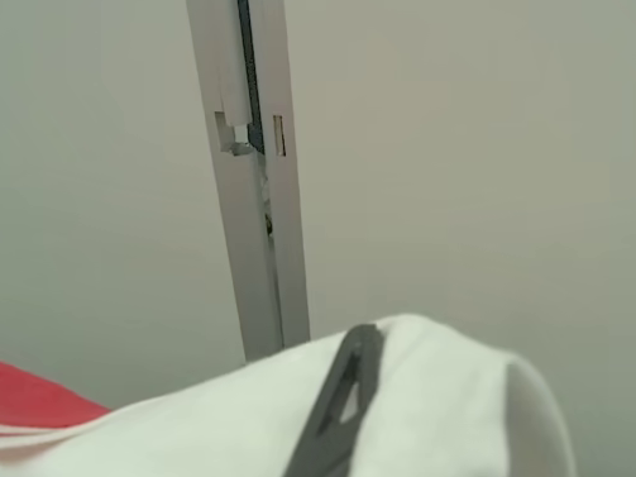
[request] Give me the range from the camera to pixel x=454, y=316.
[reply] ~56 cm
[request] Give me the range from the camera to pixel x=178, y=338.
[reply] ~65 cm
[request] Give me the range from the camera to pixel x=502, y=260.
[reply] ~53 cm
